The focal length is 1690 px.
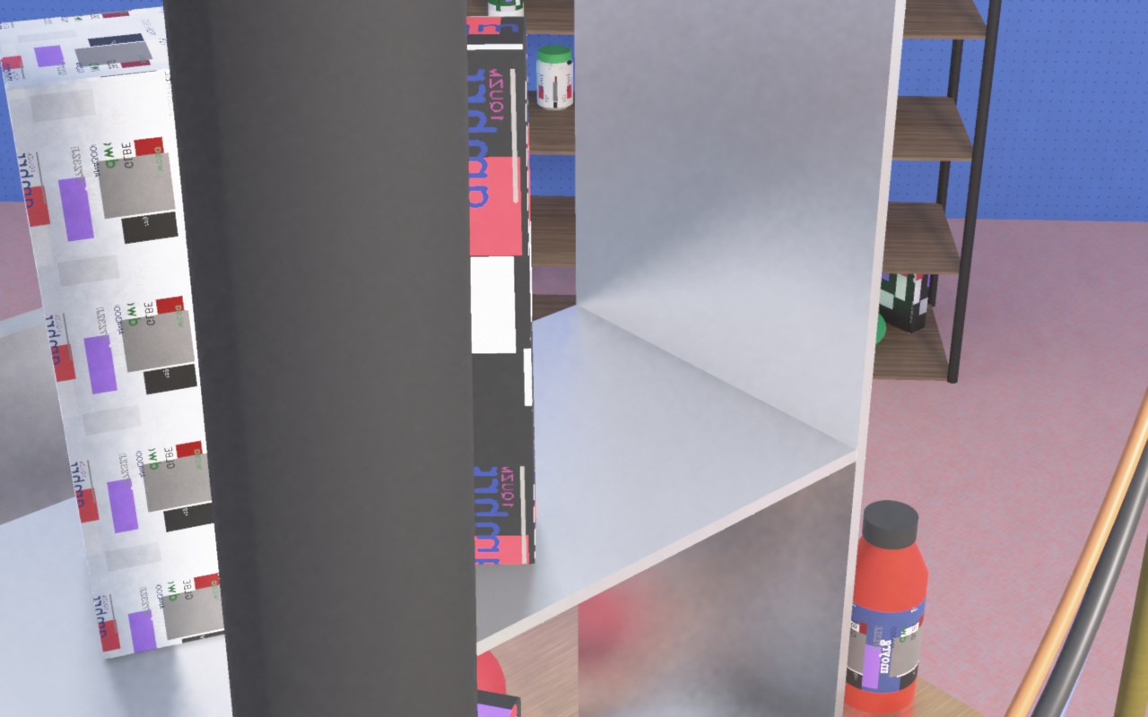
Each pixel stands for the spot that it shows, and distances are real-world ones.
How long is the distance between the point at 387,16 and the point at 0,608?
1.149 feet

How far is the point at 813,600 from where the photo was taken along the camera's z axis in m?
0.752

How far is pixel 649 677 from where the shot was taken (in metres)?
0.874

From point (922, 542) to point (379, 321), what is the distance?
6.868 feet

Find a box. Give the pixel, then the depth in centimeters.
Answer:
(118, 315), 52.6 centimeters

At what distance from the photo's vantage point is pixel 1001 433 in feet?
8.670

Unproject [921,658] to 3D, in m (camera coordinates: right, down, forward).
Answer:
(0.442, 0.381, 2.153)

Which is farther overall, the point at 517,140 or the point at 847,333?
the point at 847,333

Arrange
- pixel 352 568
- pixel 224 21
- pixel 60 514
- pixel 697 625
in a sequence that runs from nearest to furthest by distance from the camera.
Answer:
pixel 224 21, pixel 352 568, pixel 60 514, pixel 697 625

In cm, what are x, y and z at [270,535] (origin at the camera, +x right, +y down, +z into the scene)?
(-7.1, 4.2, 39.8)

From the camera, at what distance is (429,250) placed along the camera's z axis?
1.229 ft

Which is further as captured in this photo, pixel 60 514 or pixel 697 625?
pixel 697 625

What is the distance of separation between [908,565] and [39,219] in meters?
0.570

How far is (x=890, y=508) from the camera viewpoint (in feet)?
3.083

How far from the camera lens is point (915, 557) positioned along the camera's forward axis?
93.5cm

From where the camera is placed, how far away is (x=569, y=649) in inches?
40.31

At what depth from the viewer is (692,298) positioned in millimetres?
751

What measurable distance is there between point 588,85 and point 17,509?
47.6 cm
